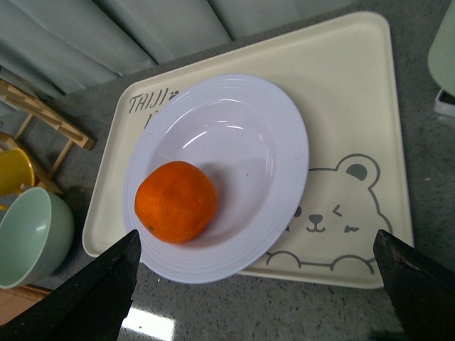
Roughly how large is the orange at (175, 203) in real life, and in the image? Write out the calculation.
Actual size ≈ 7.3 cm
Edges: (148, 230), (205, 174)
Size in the image = √((205 - 148)² + (230 - 174)²) = 80 px
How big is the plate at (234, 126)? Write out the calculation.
Actual size ≈ 21.5 cm
Edges: (166, 277), (265, 79)
Size in the image = √((265 - 166)² + (277 - 79)²) = 221 px
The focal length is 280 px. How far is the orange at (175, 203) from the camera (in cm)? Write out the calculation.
Depth = focal length × actual size / size in the image = 280 × 7.3 / 80 = 25.6 cm
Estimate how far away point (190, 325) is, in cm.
27.3
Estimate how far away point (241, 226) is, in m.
0.258
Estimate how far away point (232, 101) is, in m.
0.311
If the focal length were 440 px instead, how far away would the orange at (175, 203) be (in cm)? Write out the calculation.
Depth = focal length × actual size / size in the image = 440 × 7.3 / 80 = 40.1 cm
